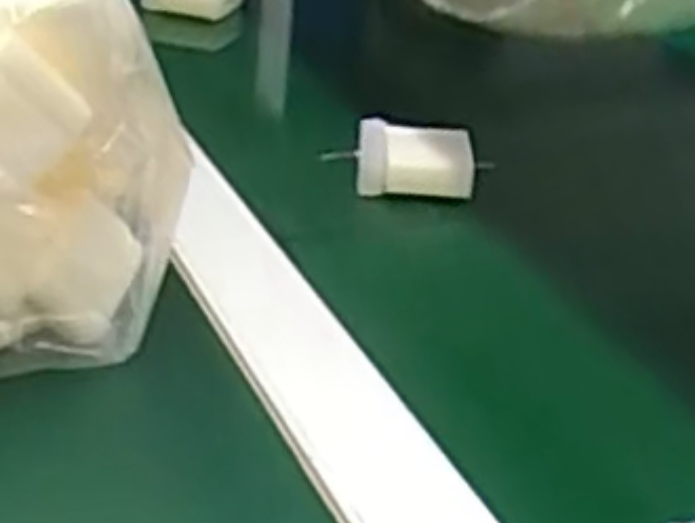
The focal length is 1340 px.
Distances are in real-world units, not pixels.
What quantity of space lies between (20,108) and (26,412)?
5.65 inches

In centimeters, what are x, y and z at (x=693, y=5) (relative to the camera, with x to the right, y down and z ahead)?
(30.2, -22.5, 119.2)

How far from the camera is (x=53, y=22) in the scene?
1.285ft

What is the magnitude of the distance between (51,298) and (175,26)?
390 millimetres

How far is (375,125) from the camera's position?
1.956ft

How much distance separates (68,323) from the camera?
427 millimetres

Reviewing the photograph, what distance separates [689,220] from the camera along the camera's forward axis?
65.0cm

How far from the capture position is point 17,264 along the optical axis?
414mm

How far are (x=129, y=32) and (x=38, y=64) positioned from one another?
41 millimetres

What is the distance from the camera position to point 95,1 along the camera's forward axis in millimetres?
398

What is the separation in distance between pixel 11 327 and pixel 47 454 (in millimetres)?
86

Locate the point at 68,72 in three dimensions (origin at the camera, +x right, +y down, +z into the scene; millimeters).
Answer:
(-88, -59, 412)

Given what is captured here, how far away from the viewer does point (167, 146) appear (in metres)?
0.459

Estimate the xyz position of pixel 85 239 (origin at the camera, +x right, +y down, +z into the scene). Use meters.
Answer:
(-0.086, -0.007, 0.436)

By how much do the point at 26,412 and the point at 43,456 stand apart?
0.74 inches

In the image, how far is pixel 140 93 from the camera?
0.440 m

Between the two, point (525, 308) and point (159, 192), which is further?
point (525, 308)

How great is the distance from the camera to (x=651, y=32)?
123.6cm

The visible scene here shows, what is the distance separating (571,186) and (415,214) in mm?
102
